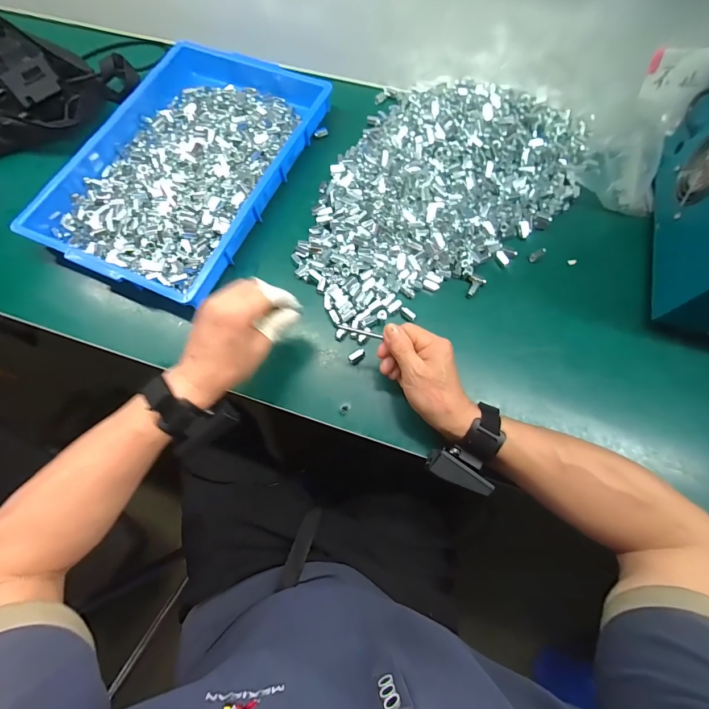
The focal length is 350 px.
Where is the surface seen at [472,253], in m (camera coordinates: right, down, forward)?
(0.161, -0.138, 0.473)

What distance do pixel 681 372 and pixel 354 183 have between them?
1.626 ft

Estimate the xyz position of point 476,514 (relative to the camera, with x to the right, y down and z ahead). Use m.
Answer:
(0.357, 0.468, 1.008)

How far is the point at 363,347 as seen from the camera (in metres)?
0.45

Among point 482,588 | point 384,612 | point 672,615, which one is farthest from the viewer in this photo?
point 482,588

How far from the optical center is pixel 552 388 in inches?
17.40

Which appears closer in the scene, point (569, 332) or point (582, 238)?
point (569, 332)

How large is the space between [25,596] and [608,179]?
0.80 metres

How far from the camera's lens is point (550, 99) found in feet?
1.73

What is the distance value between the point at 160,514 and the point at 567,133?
105.7 centimetres

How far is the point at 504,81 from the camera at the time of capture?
0.54m

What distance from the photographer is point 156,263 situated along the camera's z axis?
0.48 m

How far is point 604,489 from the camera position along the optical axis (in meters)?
0.32

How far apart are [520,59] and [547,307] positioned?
15.07 inches

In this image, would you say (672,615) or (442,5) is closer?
(672,615)

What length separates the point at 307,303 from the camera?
47.4 cm

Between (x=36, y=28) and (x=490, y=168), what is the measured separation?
0.81 meters

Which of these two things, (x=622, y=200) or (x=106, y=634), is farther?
(x=106, y=634)

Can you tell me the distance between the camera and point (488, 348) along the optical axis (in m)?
0.47

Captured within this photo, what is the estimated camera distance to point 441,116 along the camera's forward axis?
497 mm

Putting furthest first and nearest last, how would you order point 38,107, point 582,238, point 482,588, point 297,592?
point 482,588 → point 38,107 → point 582,238 → point 297,592

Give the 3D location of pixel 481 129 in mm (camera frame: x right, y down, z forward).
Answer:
(178, -314, 486)

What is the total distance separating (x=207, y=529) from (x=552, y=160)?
750 millimetres
